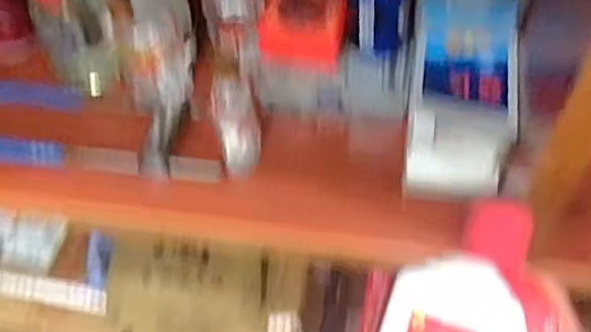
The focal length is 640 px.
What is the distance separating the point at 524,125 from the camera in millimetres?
529

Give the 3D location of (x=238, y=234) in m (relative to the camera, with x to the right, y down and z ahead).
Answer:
(-0.081, 0.099, 0.953)

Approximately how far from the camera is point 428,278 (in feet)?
0.97

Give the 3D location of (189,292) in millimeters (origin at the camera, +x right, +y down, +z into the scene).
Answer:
(-138, 165, 868)

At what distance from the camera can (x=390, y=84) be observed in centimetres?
65.9

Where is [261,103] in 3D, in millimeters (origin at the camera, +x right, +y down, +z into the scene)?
(-37, -70, 719)

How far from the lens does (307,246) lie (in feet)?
3.12

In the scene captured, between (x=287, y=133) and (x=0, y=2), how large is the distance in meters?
0.34

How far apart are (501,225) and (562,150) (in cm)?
16.3

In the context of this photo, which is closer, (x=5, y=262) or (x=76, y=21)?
(x=76, y=21)

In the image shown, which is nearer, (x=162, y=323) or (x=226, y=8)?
(x=226, y=8)

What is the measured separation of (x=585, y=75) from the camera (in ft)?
1.18

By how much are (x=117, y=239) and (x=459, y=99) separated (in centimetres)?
54.3

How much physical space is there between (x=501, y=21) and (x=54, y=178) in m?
0.71

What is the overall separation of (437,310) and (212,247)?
26.06 inches

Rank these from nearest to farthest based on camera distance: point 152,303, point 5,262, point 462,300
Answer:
point 462,300 < point 152,303 < point 5,262

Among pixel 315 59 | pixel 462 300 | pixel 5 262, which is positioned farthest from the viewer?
pixel 5 262

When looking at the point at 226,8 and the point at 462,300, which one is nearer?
the point at 462,300

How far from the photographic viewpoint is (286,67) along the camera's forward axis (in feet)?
2.19

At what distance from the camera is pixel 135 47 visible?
2.292ft

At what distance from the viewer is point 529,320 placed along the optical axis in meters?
0.26

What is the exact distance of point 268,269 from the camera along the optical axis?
37.65 inches

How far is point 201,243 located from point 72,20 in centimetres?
36.9
